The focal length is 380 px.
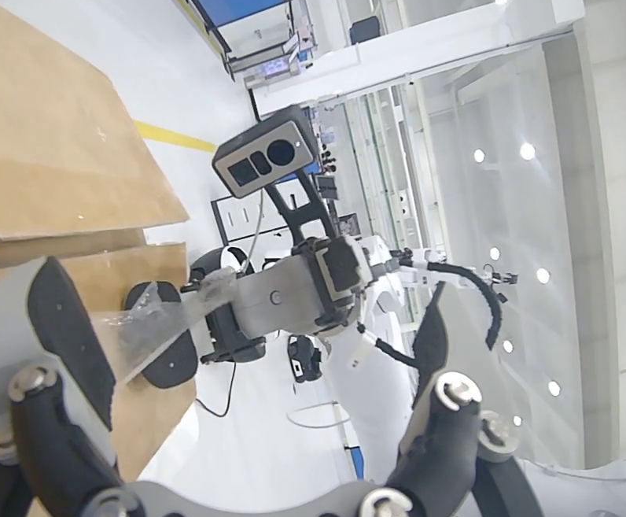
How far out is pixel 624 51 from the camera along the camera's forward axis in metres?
4.276

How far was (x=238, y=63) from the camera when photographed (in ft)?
16.719

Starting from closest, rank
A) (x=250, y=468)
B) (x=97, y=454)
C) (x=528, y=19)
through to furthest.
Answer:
1. (x=97, y=454)
2. (x=250, y=468)
3. (x=528, y=19)

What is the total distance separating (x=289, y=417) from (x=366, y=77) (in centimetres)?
451.7

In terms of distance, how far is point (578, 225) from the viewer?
5.219m

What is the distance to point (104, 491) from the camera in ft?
0.184

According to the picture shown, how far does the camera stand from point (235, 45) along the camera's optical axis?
4.814m

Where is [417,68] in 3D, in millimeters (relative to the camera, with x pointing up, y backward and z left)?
(2508, -5198, -1356)

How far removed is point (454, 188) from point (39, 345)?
7.118 m

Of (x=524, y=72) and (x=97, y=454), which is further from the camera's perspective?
(x=524, y=72)

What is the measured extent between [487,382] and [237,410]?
285.2 cm

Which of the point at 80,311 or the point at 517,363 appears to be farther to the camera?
the point at 517,363

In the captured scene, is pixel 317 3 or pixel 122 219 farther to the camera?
pixel 317 3

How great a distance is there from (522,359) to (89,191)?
7552 mm

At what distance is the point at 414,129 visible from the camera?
6716 millimetres

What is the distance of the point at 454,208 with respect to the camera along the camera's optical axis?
6.716 meters

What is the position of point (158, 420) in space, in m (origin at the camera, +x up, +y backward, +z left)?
(-0.096, -0.206, 0.090)

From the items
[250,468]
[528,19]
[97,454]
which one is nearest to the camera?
[97,454]

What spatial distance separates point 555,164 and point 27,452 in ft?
20.125

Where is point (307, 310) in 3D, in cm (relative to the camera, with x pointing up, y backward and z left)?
(-2.9, -21.1, 0.3)

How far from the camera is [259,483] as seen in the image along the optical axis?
106.06 inches

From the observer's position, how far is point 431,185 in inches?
265.37

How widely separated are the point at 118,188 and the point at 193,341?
0.094 metres
